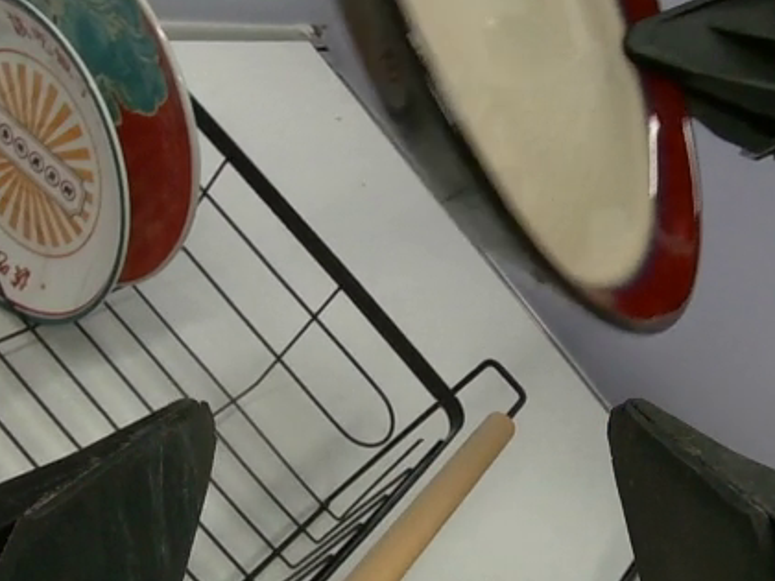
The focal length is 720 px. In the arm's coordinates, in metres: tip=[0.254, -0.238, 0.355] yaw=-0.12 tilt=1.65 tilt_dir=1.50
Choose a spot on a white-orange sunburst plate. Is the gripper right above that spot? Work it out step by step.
White-orange sunburst plate: pixel (28, 154)
Going straight down, the gripper lands: below the image
Gap right in the image ≈ -0.138 m
Gap up in the image ≈ 0.282 m
Image right, in the arm's axes = (cos(yaw), sin(yaw)) = (cos(-0.12), sin(-0.12)) = (0.993, -0.120)
Image up, in the arm's axes = (-sin(yaw), cos(yaw)) = (0.120, 0.993)
Move = gap right * image right + gap up * image up = -0.138 * (0.993, -0.120) + 0.282 * (0.120, 0.993) = (-0.103, 0.297) m
Goal = tip + move = (0.254, -0.238) + (-0.103, 0.297) = (0.151, 0.059) m
Distance to move = sqrt((-0.103)^2 + 0.297^2) = 0.314 m
Lined up (within 0.02 m)? 0.314 >= 0.02, so no
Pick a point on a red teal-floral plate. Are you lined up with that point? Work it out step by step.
Red teal-floral plate: pixel (148, 80)
Going straight down, the gripper lands: below the image
Gap right in the image ≈ -0.092 m
Gap up in the image ≈ 0.290 m
Image right, in the arm's axes = (cos(yaw), sin(yaw)) = (cos(-0.12), sin(-0.12)) = (0.993, -0.120)
Image up, in the arm's axes = (-sin(yaw), cos(yaw)) = (0.120, 0.993)
Move = gap right * image right + gap up * image up = -0.092 * (0.993, -0.120) + 0.290 * (0.120, 0.993) = (-0.057, 0.299) m
Goal = tip + move = (0.254, -0.238) + (-0.057, 0.299) = (0.197, 0.061) m
Distance to move = sqrt((-0.057)^2 + 0.299^2) = 0.304 m
Lined up (within 0.02 m)? 0.304 >= 0.02, so no
